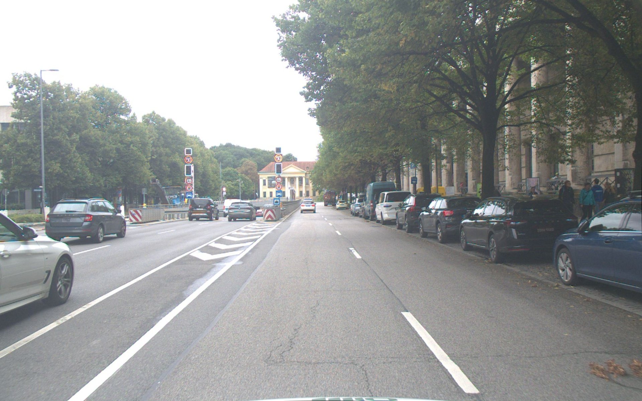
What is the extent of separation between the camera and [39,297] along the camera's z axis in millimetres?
7006

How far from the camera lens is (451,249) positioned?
54.3 ft

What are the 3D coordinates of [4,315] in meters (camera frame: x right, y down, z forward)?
(-3.65, 1.28, 6.12)

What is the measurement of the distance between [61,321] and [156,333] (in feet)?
5.31

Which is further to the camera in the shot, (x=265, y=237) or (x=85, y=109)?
(x=85, y=109)

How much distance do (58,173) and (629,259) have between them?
64354mm

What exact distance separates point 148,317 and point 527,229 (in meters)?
8.29

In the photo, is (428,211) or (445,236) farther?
(428,211)

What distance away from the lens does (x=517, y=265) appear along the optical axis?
40.1 ft

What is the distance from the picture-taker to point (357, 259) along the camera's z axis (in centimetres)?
1398

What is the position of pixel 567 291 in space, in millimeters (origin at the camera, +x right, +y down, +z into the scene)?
(4012, 1499, 8978)

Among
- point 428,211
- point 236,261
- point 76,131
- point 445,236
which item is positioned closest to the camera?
point 236,261

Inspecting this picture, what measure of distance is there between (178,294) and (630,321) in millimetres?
6415

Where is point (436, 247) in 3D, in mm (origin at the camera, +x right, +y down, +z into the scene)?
(3578, 1539, 17449)

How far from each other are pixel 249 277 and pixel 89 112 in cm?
7173

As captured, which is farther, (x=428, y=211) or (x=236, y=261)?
(x=428, y=211)

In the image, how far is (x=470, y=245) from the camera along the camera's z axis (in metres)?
15.2

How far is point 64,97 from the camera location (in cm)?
6658

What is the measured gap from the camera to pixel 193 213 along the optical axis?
129 feet

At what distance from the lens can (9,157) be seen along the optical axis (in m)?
59.6

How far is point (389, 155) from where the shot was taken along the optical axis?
132 ft

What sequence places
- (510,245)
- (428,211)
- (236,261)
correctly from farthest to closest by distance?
(428,211) > (236,261) > (510,245)

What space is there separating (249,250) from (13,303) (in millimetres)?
10167
